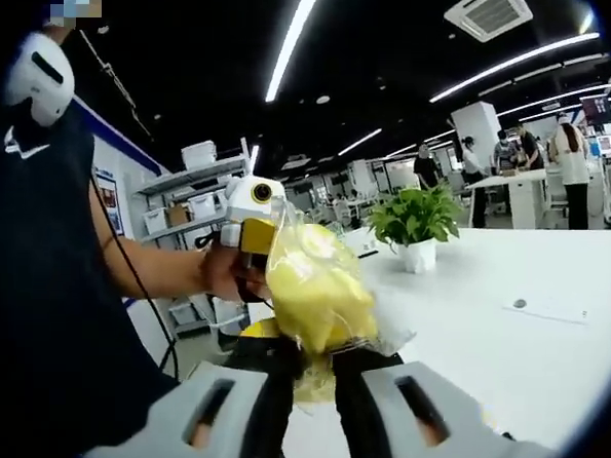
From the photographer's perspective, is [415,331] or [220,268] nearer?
[220,268]

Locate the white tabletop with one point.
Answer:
(518, 337)

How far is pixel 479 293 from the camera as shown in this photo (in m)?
0.448

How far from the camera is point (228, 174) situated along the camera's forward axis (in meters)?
2.614

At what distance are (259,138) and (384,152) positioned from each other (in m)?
3.645

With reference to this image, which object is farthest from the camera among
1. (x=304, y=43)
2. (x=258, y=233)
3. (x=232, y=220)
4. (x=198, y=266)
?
(x=304, y=43)

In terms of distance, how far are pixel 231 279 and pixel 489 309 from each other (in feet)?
1.895

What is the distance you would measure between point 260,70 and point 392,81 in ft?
7.299

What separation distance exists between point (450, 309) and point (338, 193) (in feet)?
18.192

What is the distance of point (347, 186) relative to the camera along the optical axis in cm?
587.1

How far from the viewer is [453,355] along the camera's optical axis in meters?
0.306

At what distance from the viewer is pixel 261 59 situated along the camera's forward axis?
1.956 m

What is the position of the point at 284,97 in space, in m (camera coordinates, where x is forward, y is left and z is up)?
(2.959, 0.345, 2.084)

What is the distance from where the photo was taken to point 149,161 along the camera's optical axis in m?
2.704

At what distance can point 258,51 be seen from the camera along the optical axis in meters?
1.806

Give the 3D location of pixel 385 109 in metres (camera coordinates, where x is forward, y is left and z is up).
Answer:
(3.934, -1.721, 2.588)

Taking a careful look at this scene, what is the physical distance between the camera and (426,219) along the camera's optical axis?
65.5 cm

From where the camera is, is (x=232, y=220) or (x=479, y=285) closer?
(x=232, y=220)
